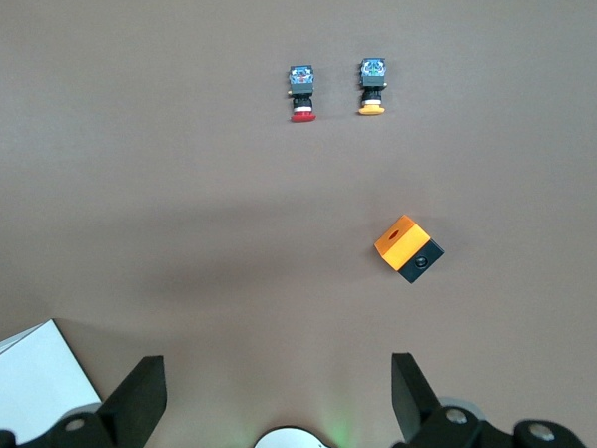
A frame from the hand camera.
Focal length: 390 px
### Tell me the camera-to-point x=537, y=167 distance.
approx. 61.4 centimeters

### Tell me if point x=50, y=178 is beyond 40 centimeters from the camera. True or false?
true

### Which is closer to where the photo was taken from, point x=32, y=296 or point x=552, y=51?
point x=552, y=51

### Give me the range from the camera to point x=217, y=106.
approx. 60.8 centimeters

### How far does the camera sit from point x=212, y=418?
approx. 73.9 centimeters

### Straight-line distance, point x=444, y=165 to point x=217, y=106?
approx. 37.5 centimeters

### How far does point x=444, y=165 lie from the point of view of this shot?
approx. 61.8 centimeters

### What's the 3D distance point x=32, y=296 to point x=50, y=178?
approx. 22.1 centimeters

